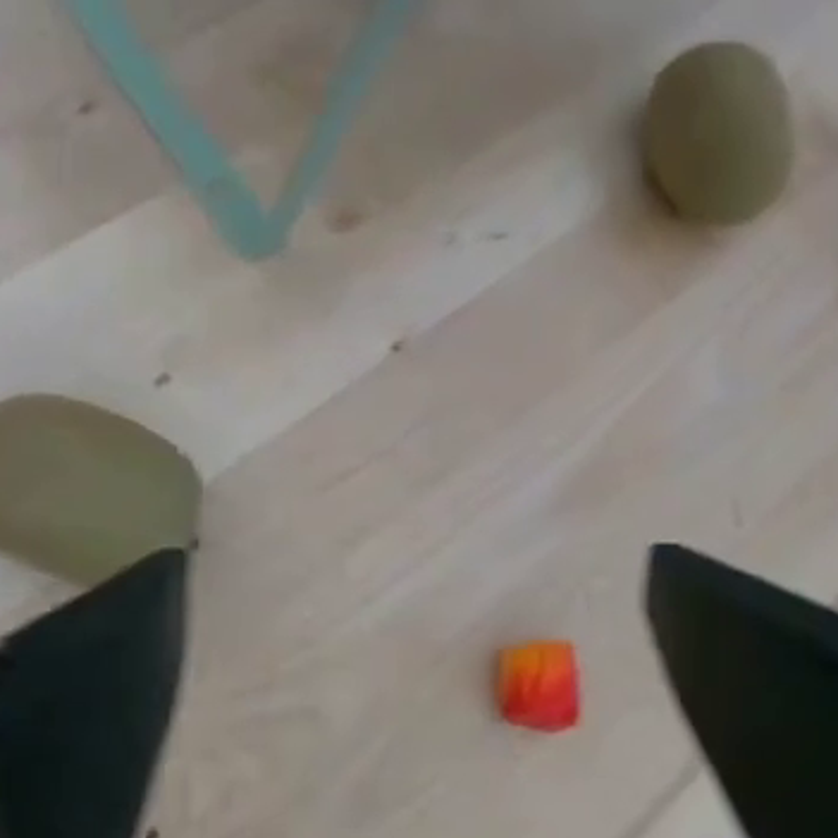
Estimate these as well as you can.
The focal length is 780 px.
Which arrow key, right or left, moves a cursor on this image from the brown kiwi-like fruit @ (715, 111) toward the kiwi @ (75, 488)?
Left.

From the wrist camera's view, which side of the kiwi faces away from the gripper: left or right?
Left.

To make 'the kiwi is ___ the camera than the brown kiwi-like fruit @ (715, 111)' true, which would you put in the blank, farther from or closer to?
Closer to.

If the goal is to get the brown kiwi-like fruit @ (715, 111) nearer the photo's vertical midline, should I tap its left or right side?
Right.

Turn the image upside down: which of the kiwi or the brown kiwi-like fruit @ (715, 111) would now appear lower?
The brown kiwi-like fruit.

